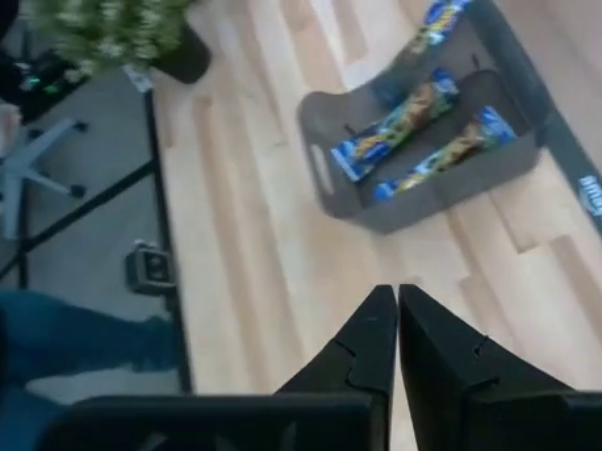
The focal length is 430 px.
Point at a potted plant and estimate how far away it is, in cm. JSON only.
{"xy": [109, 33], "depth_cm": 45.5}
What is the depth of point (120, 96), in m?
2.12
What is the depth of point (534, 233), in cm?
36.2
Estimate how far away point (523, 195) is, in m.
0.37
